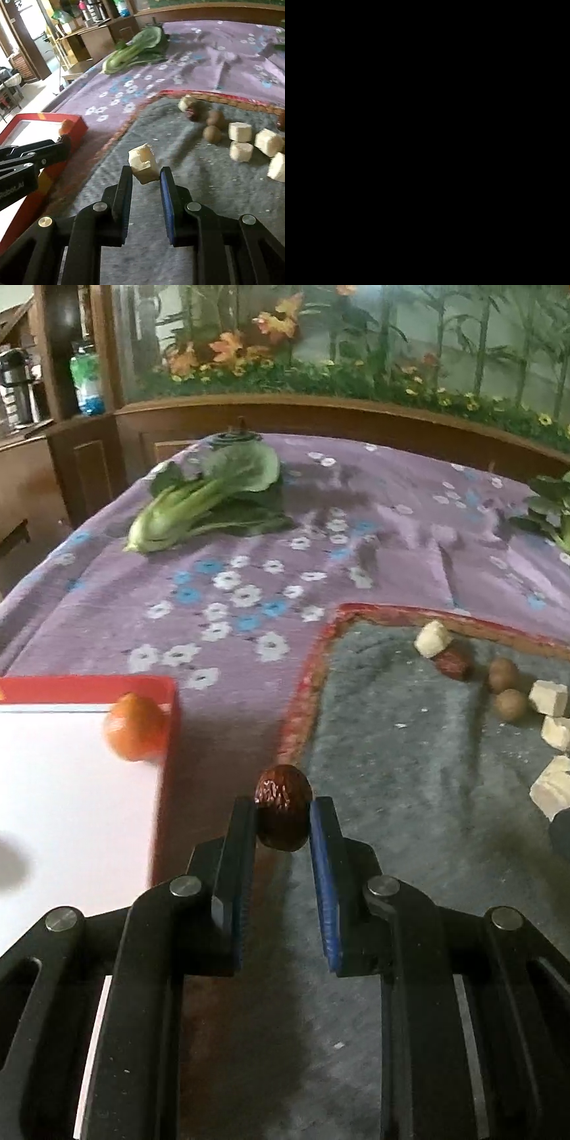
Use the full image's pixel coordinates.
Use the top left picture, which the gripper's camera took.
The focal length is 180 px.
How far is the pale banana chunk seen at (143,163) from where the picture was taken?
1: 5.4 cm 2: 2.5 cm 3: 11.7 cm 4: 1.2 cm
3
What would a ruler say the pale banana chunk seen at (143,163) is, lengthwise?
1: 0.6 cm 2: 2.7 cm 3: 1.6 cm 4: 1.0 cm
2
open gripper how much for the pale banana chunk seen at (143,163)?
1.7 cm
